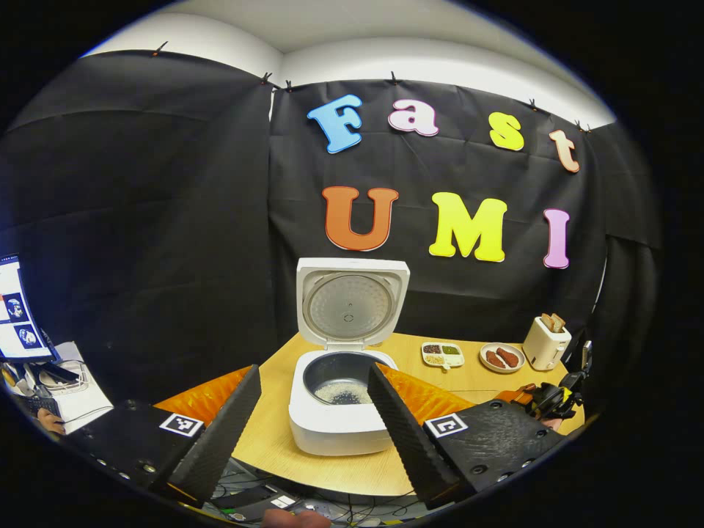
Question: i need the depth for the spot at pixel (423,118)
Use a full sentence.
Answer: The distance from the camera to the spot at pixel (423,118) is 31.0 in.

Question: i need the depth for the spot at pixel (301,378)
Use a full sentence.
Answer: The distance from the camera to the spot at pixel (301,378) is 15.7 in.

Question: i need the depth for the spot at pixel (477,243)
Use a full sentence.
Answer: The distance from the camera to the spot at pixel (477,243) is 33.3 in.

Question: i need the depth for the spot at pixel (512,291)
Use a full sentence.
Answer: The distance from the camera to the spot at pixel (512,291) is 32.9 in.

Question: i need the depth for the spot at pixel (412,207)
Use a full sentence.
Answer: The distance from the camera to the spot at pixel (412,207) is 34.9 in.

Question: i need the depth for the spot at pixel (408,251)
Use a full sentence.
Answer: The distance from the camera to the spot at pixel (408,251) is 36.2 in.

